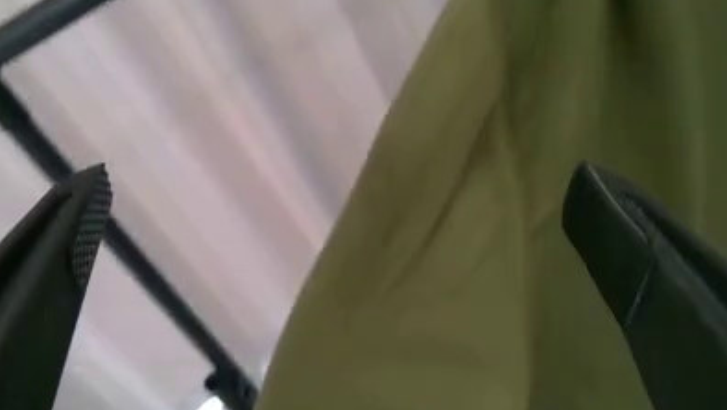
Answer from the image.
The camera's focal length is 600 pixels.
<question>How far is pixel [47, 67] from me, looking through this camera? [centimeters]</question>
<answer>Pixel [47, 67] sits about 97.9 centimeters away.</answer>
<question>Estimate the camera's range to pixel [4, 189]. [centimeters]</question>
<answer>The depth is 103.5 centimeters.</answer>
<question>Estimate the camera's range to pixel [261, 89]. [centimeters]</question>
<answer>It's 114.8 centimeters away.</answer>
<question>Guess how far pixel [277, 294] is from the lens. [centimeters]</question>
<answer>It's 141.2 centimeters away.</answer>
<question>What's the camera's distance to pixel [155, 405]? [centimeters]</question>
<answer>Pixel [155, 405] sits about 144.7 centimeters away.</answer>
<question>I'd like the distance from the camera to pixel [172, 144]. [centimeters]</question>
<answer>About 113.9 centimeters from the camera.</answer>
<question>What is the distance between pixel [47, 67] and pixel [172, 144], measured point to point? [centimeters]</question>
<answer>Close to 26.8 centimeters.</answer>
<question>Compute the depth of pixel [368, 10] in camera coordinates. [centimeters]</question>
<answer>Close to 113.9 centimeters.</answer>
